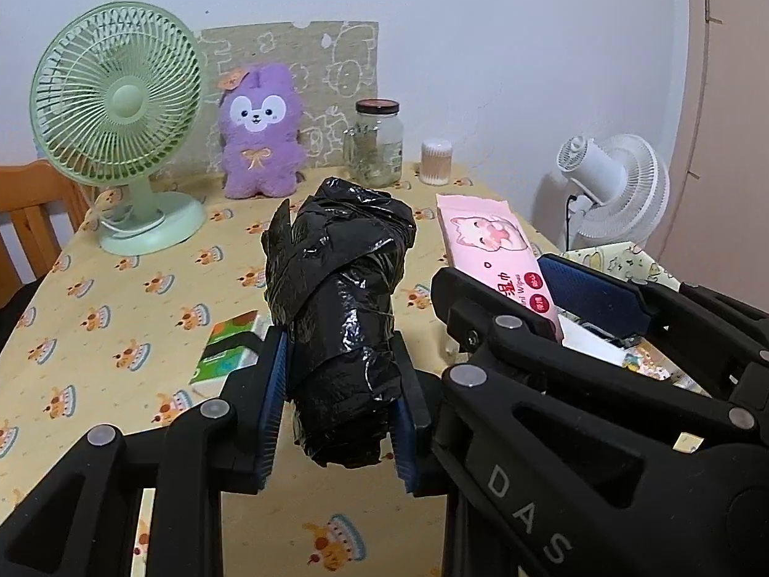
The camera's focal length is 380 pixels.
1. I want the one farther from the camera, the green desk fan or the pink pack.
the green desk fan
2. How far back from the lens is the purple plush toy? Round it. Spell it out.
twenty-three inches
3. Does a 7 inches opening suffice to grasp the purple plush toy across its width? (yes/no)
yes
